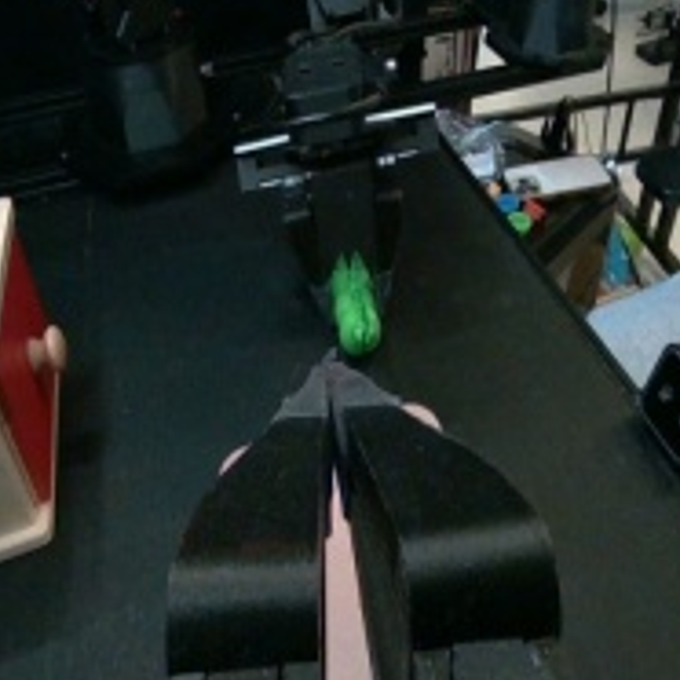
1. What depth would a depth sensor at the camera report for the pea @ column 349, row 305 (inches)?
~16.9 inches
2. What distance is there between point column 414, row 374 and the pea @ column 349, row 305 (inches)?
~2.4 inches
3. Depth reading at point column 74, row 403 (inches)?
~16.3 inches
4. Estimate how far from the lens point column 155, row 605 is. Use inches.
~12.8 inches
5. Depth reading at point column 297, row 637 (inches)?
~2.8 inches
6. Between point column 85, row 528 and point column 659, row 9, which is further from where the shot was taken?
point column 659, row 9
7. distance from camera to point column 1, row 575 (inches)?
~13.2 inches
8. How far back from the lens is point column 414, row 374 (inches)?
~16.6 inches
